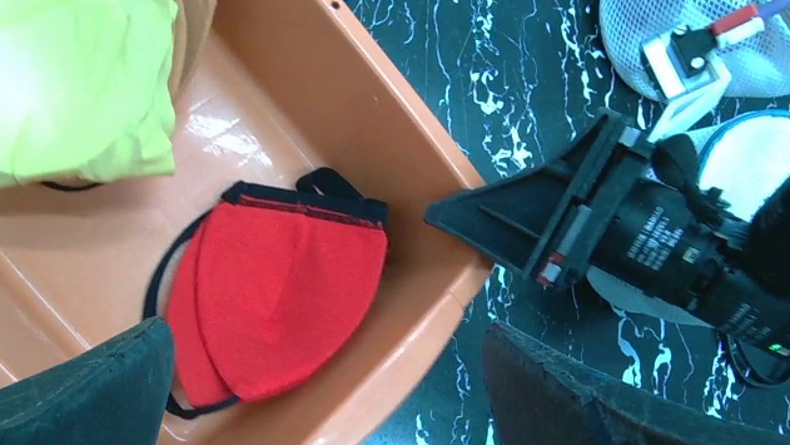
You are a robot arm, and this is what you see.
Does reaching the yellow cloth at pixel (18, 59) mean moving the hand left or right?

left

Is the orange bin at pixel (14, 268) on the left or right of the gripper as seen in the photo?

left

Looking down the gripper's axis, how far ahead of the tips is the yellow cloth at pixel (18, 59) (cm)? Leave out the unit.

18.7

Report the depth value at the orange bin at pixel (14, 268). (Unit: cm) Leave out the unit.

34.1

